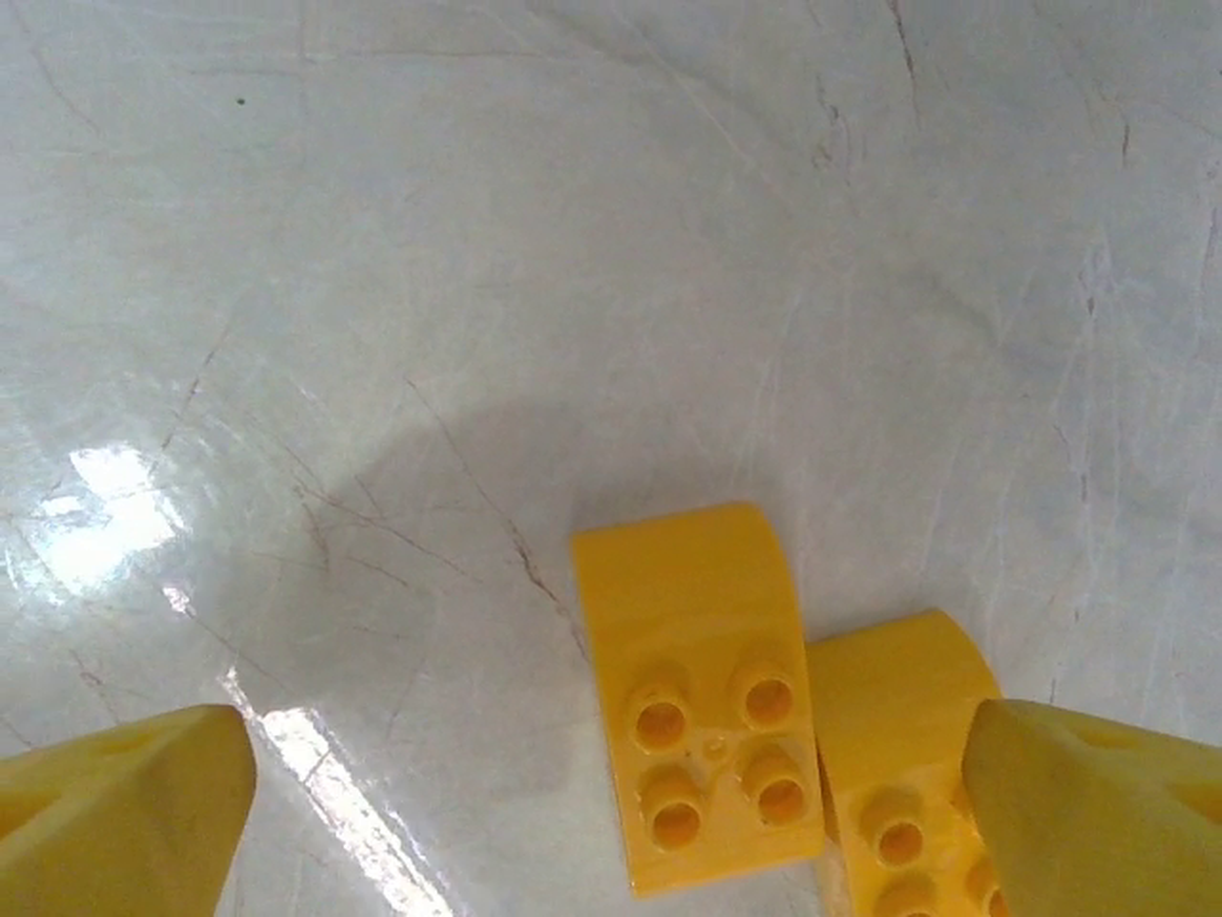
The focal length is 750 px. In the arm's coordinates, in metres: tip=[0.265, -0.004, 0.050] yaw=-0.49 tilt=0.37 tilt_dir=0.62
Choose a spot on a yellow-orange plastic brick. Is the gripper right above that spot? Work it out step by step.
Yellow-orange plastic brick: pixel (694, 619)
Spot straight below the gripper: (570, 645)
Error right in the picture ~ 0.016 m
Error up in the picture ~ 0.011 m
Picture right, in the arm's axes = (cos(yaw), sin(yaw)) = (cos(-0.49), sin(-0.49)) = (0.882, -0.471)
Picture up, in the arm's axes = (-sin(yaw), cos(yaw)) = (0.471, 0.882)
Move = error right * picture right + error up * picture up = 0.016 * (0.882, -0.471) + 0.011 * (0.471, 0.882) = (0.019, 0.002) m
New position = tip + move = (0.265, -0.004) + (0.019, 0.002) = (0.284, -0.002) m
Distance to move = sqrt(0.019**2 + 0.002**2) = 0.019 m
Lined up (within 0.02 m)? 0.019 < 0.02, so yes
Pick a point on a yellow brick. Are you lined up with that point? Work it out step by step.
Yellow brick: pixel (898, 688)
Spot straight below the gripper: (570, 645)
Error right in the picture ~ 0.052 m
Error up in the picture ~ -0.005 m
Picture right, in the arm's axes = (cos(yaw), sin(yaw)) = (cos(-0.49), sin(-0.49)) = (0.882, -0.471)
Picture up, in the arm's axes = (-sin(yaw), cos(yaw)) = (0.471, 0.882)
Move = error right * picture right + error up * picture up = 0.052 * (0.882, -0.471) + (-0.005) * (0.471, 0.882) = (0.044, -0.029) m
New position = tip + move = (0.265, -0.004) + (0.044, -0.029) = (0.309, -0.033) m
Distance to move = sqrt(0.044**2 + (-0.029)**2) = 0.053 m
Lined up (within 0.02 m)? 0.053 >= 0.02, so no
